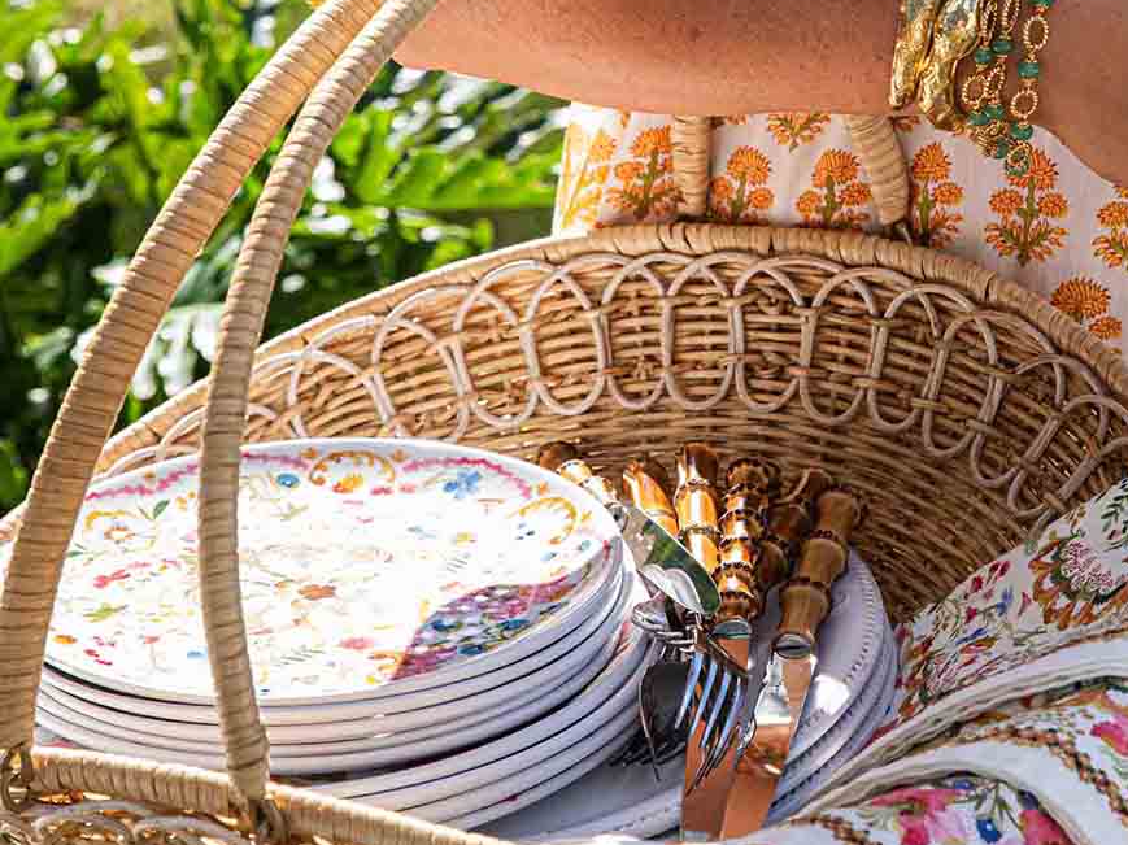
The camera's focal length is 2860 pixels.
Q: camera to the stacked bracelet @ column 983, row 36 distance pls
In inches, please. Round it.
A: 39
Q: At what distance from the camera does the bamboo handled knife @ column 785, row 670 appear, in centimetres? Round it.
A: 105
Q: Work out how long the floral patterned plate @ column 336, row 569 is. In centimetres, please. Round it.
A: 23
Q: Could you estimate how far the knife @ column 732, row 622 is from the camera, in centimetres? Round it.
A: 106
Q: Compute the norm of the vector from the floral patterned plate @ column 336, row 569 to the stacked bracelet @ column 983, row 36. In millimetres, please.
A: 314
